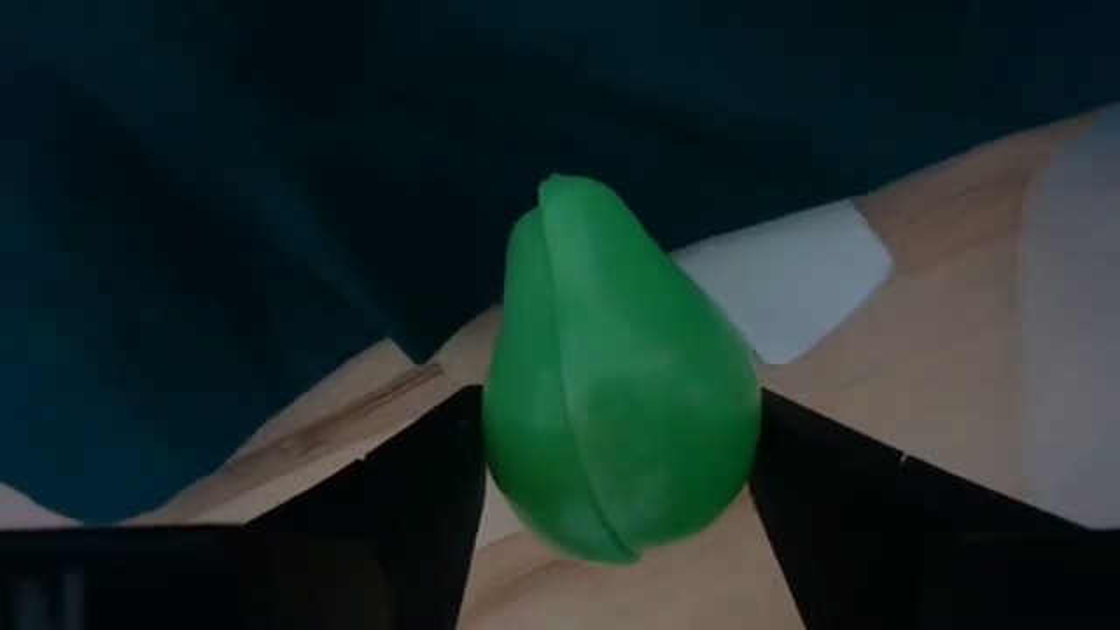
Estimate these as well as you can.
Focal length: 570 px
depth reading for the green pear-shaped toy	3.2 inches
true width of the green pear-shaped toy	1.7 inches
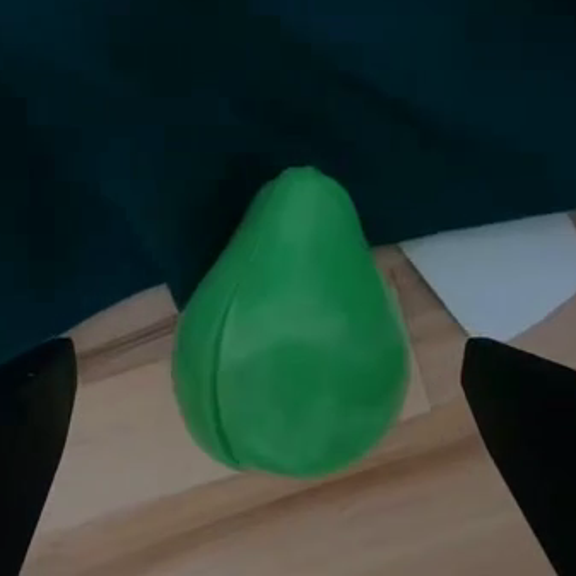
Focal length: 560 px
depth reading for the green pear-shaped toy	4.1 inches
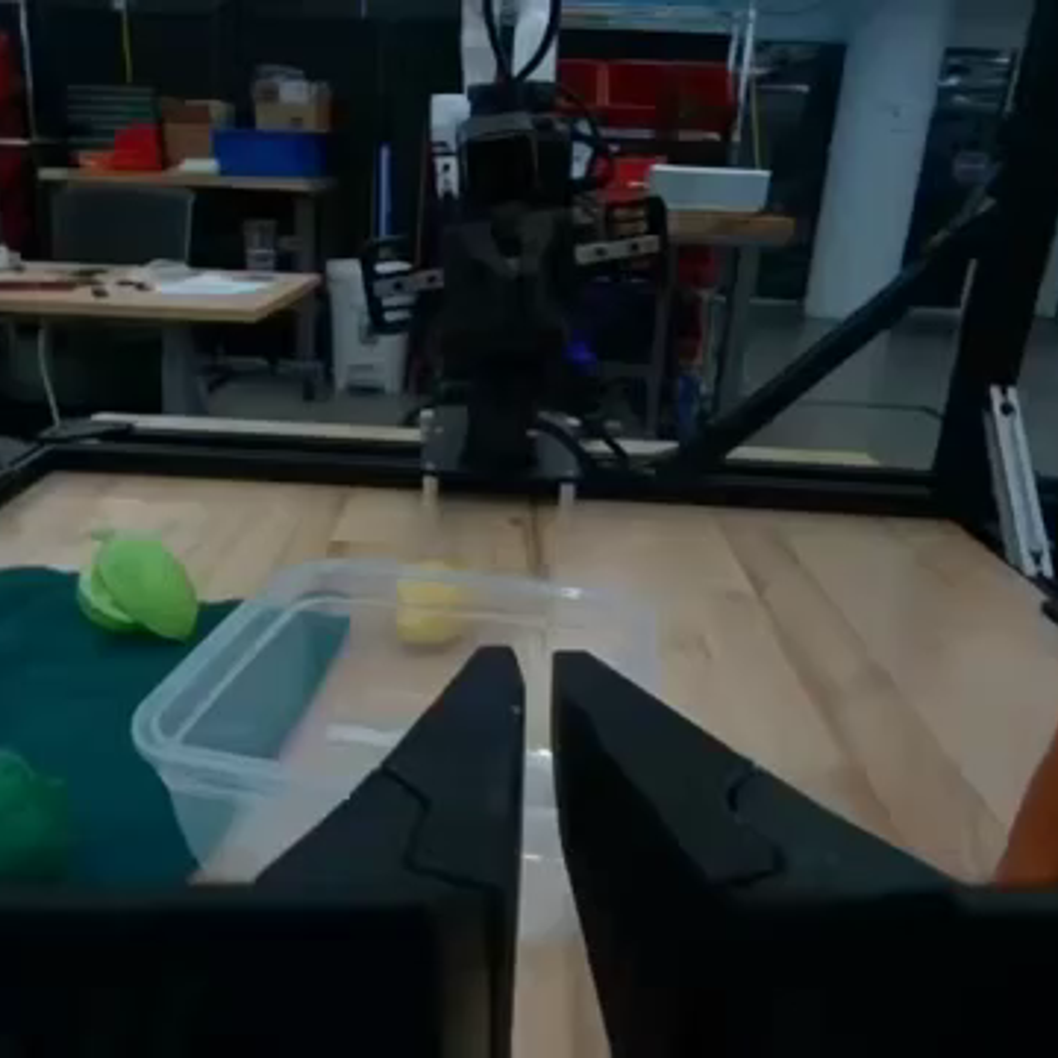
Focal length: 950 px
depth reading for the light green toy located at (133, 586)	19.7 inches
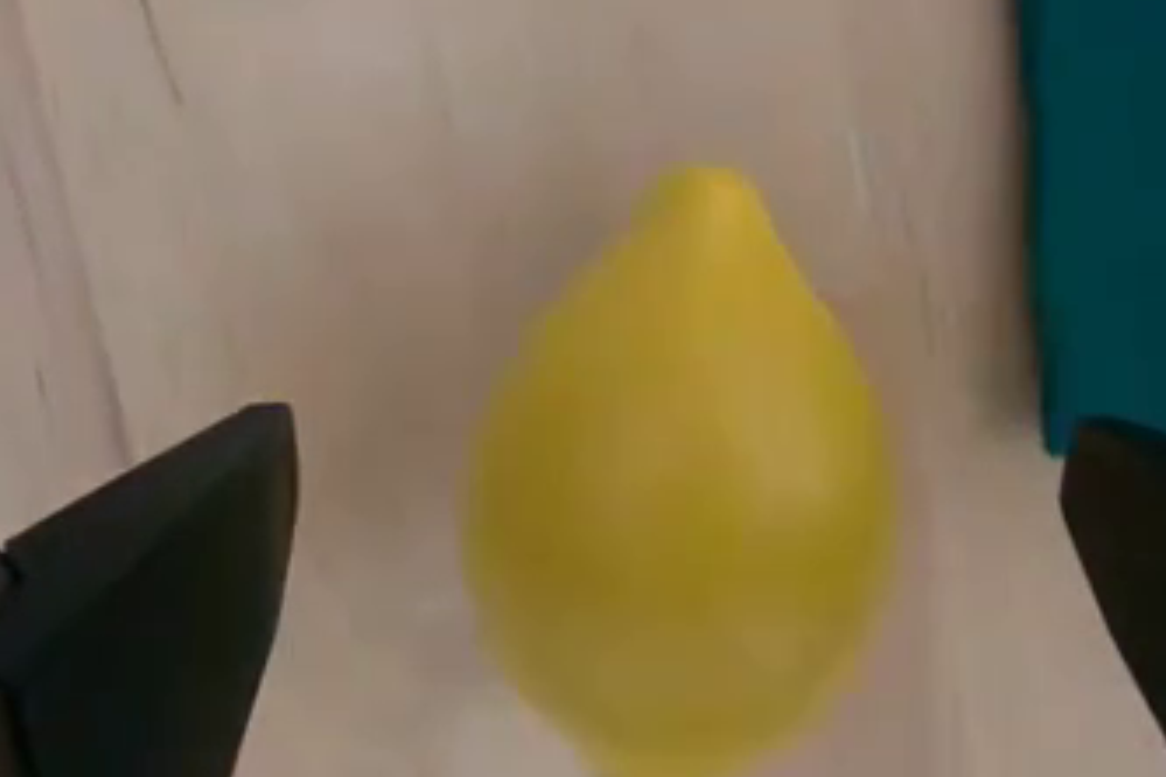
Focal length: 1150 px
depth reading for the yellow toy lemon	4.1 inches
